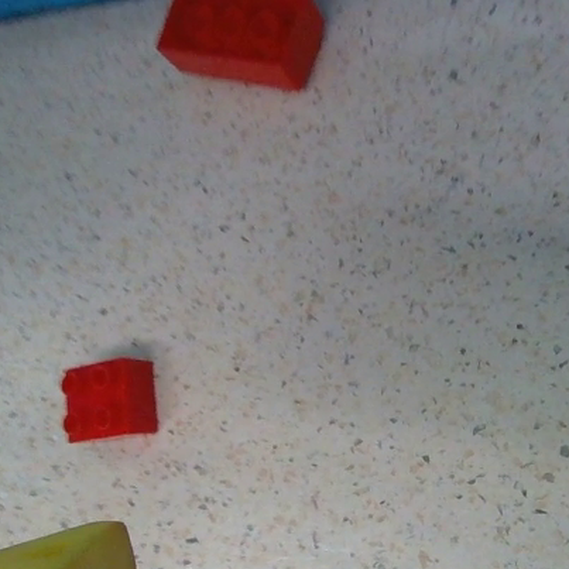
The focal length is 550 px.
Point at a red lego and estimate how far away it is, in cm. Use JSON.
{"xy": [252, 41], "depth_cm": 21.8}
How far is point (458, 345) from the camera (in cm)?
19.7
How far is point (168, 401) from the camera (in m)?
0.235
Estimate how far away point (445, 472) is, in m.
0.193
